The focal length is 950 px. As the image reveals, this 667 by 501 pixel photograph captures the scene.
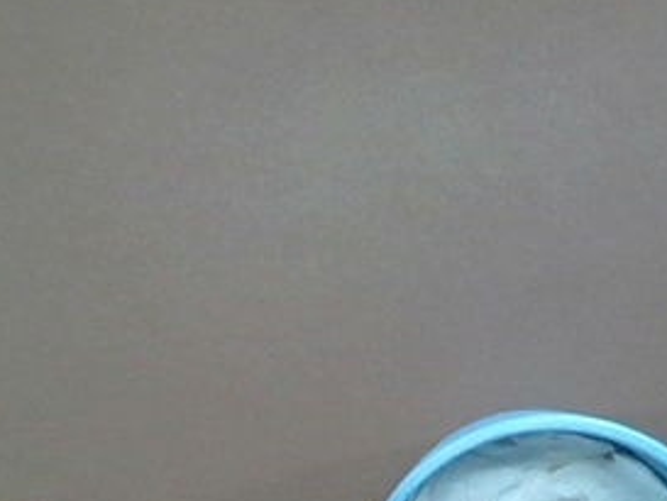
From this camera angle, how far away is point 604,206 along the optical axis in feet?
0.917

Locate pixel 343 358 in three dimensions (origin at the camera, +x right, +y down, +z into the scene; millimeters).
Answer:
(3, 32, 286)

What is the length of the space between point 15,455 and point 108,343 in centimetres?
4.3

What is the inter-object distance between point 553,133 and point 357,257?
7.0 cm

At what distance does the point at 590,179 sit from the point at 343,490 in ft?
0.385

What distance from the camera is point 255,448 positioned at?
0.287 metres

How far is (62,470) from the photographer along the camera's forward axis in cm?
29.4

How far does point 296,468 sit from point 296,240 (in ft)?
0.220

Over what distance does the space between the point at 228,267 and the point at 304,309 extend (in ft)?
0.087

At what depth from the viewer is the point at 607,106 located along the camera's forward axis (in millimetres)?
281

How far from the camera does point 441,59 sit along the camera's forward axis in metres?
0.289

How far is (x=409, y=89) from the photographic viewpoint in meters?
0.290

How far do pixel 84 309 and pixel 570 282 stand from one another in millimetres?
148

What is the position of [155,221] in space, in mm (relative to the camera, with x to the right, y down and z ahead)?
(-55, -9, 297)

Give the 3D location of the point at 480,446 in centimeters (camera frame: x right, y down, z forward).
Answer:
(3.1, 4.0, 19.8)

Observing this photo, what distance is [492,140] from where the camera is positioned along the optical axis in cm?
28.5

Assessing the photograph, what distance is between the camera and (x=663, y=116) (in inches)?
10.99

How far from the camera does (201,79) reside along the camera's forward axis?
299 millimetres
